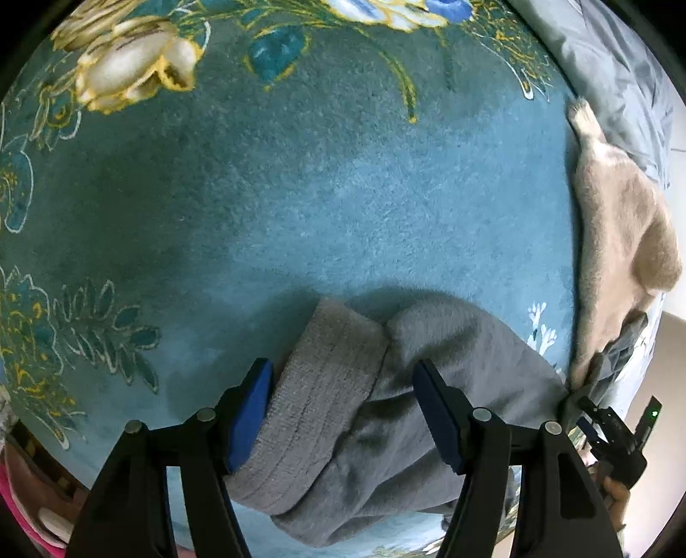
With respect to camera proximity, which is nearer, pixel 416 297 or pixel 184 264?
pixel 184 264

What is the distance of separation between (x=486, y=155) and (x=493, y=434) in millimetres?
188

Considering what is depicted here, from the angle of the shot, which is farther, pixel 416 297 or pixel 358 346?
pixel 416 297

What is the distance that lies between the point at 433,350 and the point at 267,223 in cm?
11.9

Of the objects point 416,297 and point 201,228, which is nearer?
point 201,228

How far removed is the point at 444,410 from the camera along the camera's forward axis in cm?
8.0

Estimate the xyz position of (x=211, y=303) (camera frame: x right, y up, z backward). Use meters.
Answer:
(-0.073, -0.005, -0.135)

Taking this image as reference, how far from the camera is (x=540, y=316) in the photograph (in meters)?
0.220

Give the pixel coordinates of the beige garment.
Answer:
(618,232)

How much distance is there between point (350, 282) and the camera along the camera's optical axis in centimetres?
15.5

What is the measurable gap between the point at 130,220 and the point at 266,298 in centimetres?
9.5

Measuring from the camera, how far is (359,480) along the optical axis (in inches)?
4.73

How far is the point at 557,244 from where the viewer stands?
20.4cm

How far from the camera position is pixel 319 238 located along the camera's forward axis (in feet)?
0.471

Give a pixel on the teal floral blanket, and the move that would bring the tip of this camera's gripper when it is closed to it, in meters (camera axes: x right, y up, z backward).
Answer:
(343, 193), offset (0.001, 0.091, -0.010)

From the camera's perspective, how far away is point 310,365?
125 millimetres

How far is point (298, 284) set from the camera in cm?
14.7

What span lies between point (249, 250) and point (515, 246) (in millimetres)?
204

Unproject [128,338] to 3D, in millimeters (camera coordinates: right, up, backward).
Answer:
(-133, -28, -123)
